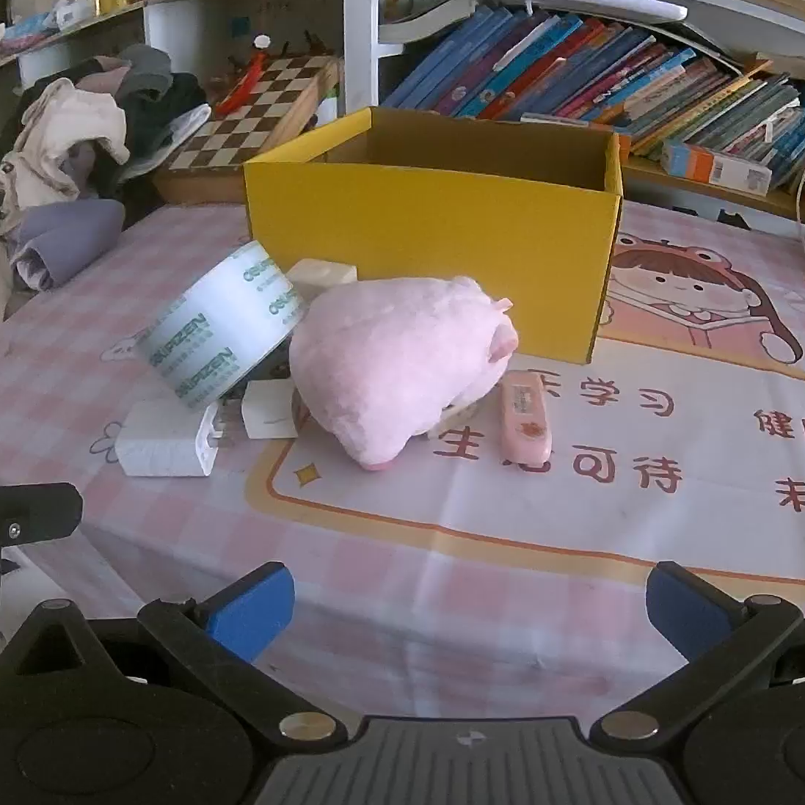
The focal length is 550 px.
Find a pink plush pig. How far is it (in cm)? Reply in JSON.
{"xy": [398, 359], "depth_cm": 23.3}
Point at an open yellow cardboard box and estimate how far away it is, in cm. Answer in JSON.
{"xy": [427, 242], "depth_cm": 32.0}
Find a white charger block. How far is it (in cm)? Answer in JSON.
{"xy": [166, 440], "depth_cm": 25.1}
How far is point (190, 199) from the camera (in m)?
0.57
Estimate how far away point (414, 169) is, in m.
0.29
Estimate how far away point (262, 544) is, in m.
0.24
